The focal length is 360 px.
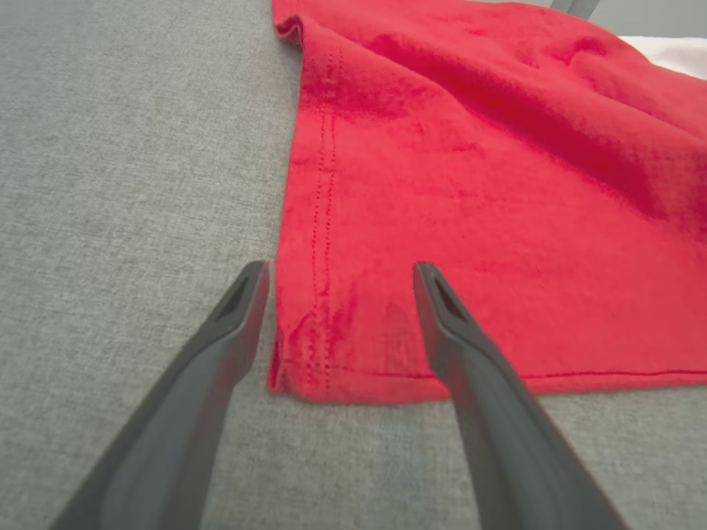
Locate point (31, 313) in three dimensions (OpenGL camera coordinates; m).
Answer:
(-0.097, -0.015, -0.099)

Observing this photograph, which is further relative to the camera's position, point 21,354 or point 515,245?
point 515,245

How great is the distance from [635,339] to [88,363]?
0.181 metres

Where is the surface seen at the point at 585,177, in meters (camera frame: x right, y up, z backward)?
(0.114, 0.043, -0.180)

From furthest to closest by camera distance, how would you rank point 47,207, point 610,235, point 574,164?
point 574,164
point 610,235
point 47,207

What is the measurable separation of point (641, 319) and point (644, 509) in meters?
0.064

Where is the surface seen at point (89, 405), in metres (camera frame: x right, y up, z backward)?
(-0.072, -0.038, -0.092)

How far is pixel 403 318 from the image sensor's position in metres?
0.122

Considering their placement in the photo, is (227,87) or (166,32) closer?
(227,87)

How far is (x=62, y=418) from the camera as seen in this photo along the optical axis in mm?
89

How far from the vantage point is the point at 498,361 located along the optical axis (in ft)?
0.245

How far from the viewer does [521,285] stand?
5.35 inches

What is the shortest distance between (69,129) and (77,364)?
10.3cm

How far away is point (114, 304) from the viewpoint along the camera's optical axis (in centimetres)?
10.6

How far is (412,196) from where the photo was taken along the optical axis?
151 millimetres

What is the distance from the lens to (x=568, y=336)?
0.422 feet

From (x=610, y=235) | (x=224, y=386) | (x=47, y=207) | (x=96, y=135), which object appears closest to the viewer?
(x=224, y=386)

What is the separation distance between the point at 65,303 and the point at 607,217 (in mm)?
216

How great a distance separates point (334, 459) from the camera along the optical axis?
99 millimetres

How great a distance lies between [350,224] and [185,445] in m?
0.093

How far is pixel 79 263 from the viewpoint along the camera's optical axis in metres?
0.110

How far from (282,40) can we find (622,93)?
209 millimetres

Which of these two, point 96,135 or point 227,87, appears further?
point 227,87
